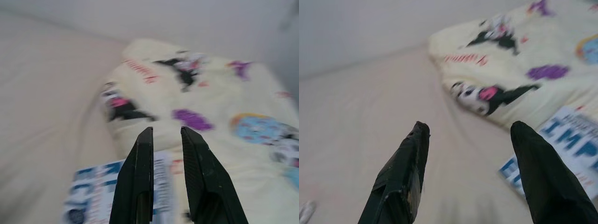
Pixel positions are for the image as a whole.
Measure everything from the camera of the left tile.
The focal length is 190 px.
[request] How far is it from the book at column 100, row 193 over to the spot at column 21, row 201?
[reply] approximately 14.3 cm
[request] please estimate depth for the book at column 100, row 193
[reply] approximately 34.2 cm
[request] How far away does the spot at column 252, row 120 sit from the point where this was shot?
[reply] approximately 55.1 cm
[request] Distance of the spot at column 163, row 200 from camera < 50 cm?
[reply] yep
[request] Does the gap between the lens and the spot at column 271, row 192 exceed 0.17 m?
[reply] yep
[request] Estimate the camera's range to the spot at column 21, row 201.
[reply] approximately 34.2 cm
